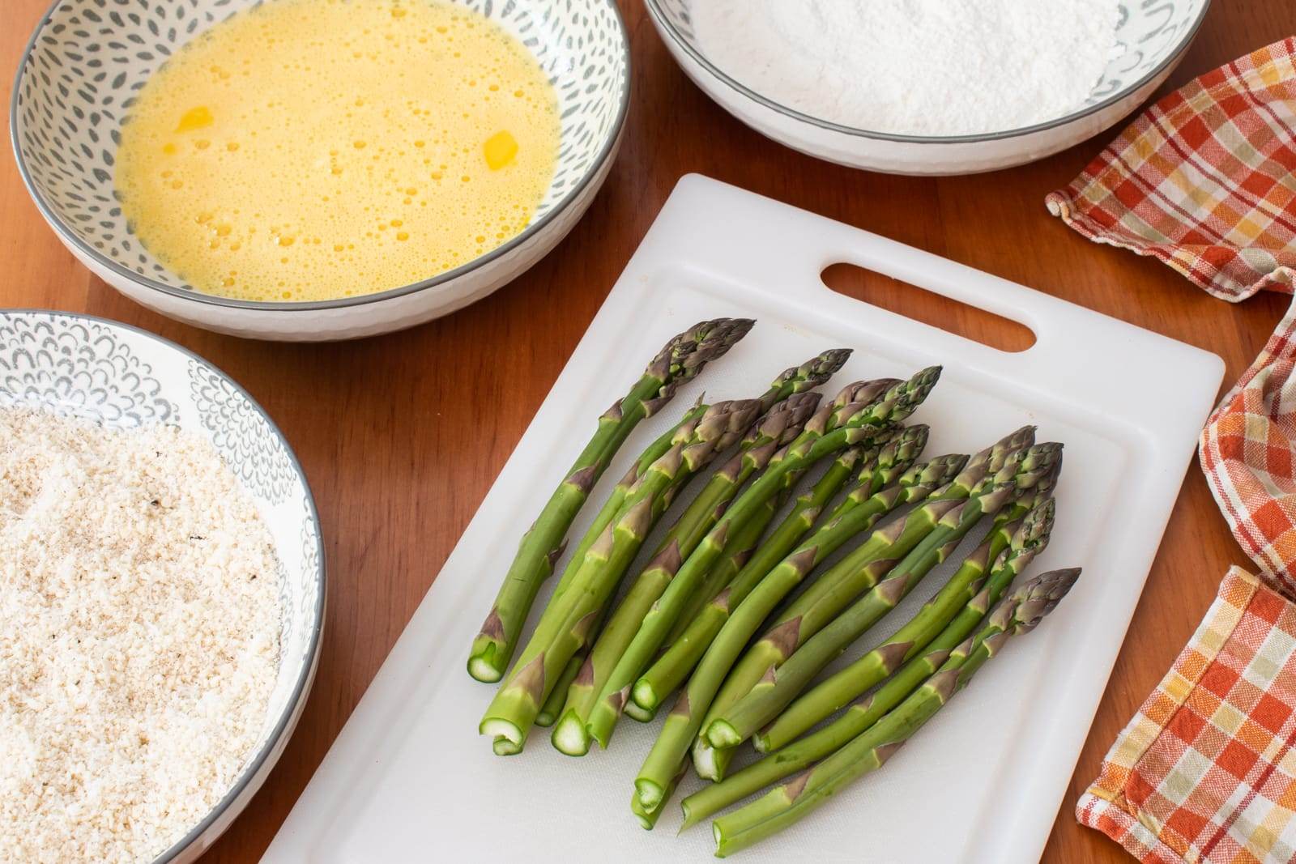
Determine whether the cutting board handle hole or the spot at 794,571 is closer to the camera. Of the two, the cutting board handle hole and the spot at 794,571, the one nearest the camera is the spot at 794,571.
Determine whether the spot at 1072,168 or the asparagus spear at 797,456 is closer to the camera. Of the two, the spot at 1072,168 and the asparagus spear at 797,456, the one nearest the camera is the asparagus spear at 797,456.
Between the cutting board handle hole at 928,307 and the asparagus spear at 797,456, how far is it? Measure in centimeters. From the asparagus spear at 797,456 to the cutting board handle hole at 928,307 it is 11.7 centimeters.
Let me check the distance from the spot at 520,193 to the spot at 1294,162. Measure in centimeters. The actual distance between the spot at 520,193 and the spot at 1294,162 is close to 32.0 centimeters.
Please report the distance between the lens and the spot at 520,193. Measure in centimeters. The spot at 520,193 sits 70.3 centimeters from the camera.
